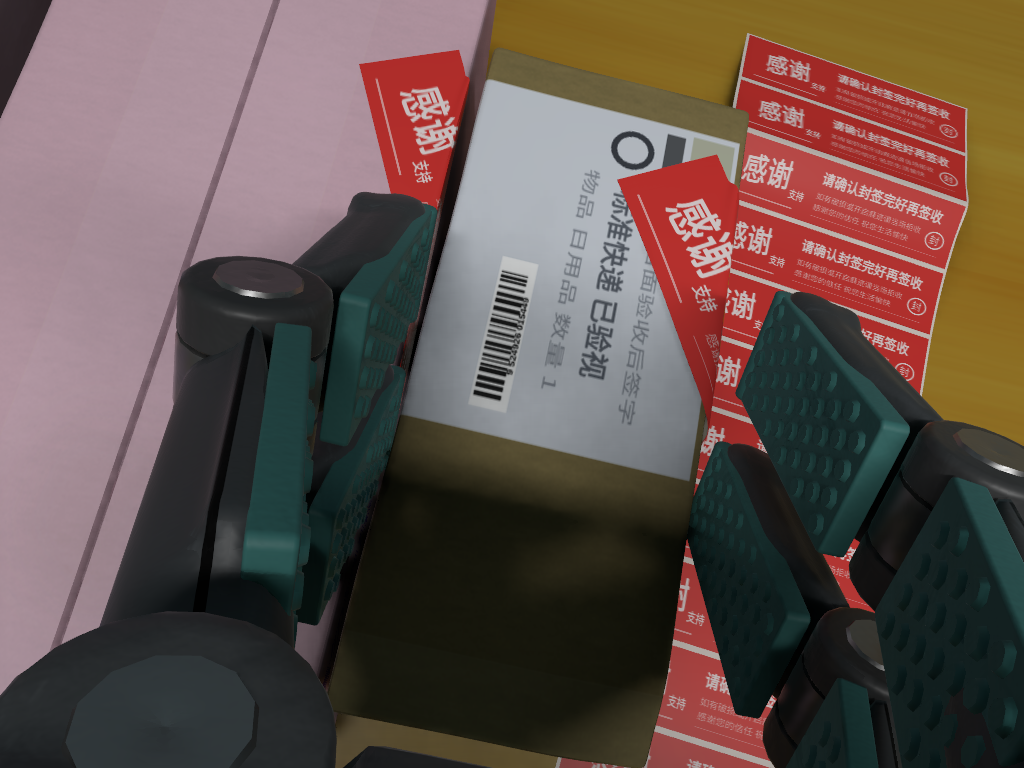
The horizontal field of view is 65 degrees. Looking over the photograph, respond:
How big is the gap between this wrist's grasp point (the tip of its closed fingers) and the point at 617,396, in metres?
0.027

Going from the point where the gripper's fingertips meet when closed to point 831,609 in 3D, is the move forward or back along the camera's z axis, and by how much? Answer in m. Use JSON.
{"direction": "back", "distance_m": 0.018}

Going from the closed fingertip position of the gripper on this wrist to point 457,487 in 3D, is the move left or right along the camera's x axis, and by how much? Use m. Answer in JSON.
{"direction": "left", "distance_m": 0.019}

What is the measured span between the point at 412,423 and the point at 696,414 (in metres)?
0.054

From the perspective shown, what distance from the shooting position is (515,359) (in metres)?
0.153

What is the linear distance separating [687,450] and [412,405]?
53 mm

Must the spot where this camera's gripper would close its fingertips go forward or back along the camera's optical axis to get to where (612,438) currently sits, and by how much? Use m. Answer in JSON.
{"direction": "forward", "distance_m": 0.022}

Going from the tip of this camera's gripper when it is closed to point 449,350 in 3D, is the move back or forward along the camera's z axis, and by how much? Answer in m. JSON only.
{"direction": "forward", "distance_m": 0.023}

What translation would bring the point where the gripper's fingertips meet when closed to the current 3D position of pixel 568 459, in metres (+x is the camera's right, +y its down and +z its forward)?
(0.001, 0.008, 0.020)

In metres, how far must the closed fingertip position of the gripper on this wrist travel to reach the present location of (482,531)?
0.029

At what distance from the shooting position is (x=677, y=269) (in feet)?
0.529

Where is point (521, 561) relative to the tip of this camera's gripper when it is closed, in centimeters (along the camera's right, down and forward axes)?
(-0.8, 2.5, 1.5)

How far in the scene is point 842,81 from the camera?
29.9 cm

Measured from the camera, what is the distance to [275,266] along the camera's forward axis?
88mm

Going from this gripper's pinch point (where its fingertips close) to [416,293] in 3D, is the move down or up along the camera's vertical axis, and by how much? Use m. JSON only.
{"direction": "up", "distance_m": 0.021}

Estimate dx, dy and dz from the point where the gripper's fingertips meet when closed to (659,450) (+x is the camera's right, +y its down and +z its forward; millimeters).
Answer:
(18, 6, 23)

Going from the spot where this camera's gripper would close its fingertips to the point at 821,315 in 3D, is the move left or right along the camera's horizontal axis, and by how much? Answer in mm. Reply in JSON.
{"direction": "right", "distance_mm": 38}

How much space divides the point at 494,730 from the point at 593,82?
130 mm

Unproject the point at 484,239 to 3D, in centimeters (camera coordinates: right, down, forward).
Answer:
(-0.5, -2.9, 15.9)

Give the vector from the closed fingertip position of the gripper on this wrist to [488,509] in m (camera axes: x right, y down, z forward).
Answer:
(-0.014, 0.016, 0.016)
